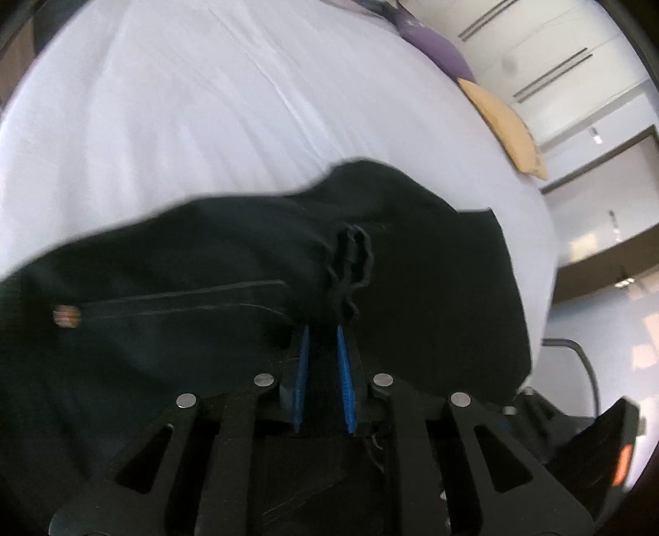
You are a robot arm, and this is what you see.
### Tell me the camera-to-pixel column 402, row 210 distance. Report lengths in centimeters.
~19.8 centimetres

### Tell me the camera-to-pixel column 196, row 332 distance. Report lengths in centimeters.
~11.7 centimetres

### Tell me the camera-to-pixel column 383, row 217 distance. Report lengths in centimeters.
~18.6 centimetres

